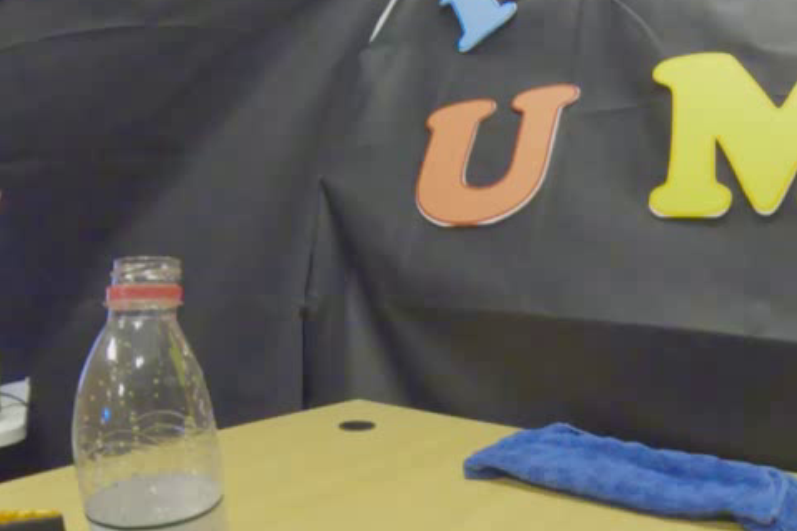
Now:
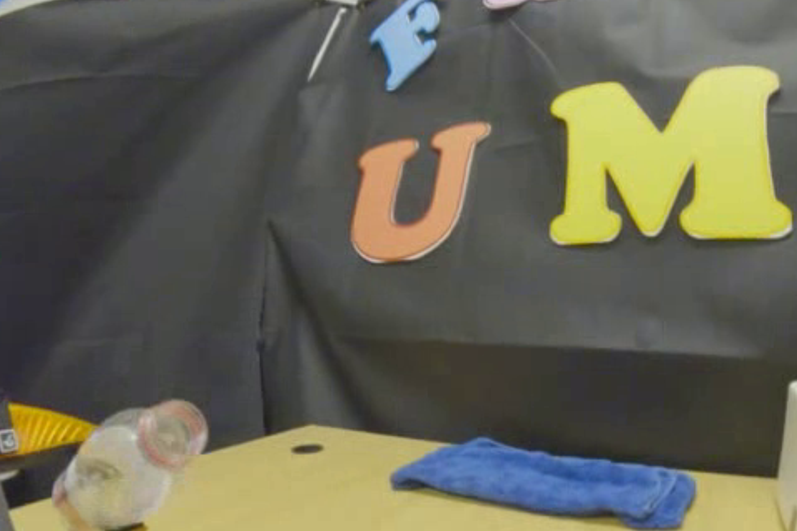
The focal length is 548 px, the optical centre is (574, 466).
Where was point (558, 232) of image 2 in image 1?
[658, 203]
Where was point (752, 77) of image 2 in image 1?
out of view
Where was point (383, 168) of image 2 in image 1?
[455, 128]
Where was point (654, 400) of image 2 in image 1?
[758, 392]
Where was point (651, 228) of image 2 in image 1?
[766, 206]
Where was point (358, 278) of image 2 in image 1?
[421, 242]
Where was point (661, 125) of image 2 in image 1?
[778, 100]
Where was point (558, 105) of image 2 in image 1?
[661, 72]
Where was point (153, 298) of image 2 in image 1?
[190, 255]
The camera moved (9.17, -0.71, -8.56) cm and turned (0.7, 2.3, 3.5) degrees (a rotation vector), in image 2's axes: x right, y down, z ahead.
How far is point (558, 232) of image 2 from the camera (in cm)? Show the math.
Match in image 1: (658, 203)
Lens distortion: too large to triangulate
Depth ≈ 79.0 cm
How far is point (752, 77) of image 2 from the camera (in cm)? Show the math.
Match in image 1: out of view, so can't triangulate
Depth ≈ 56.3 cm
